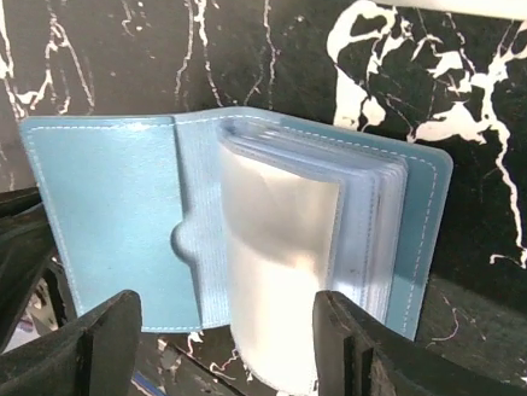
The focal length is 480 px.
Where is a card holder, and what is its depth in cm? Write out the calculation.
Location: (134, 188)
Endpoints: (39, 186), (427, 273)
Apparent size = sqrt((427 - 39)^2 + (273 - 186)^2) = 398 px
Physical size ≈ 14.7 cm
Distance from the camera = focal length * physical size / apparent size = 480 * 14.7 / 398 = 17.7 cm
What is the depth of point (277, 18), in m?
0.15
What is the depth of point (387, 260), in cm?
15.5
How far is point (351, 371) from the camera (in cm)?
9.9
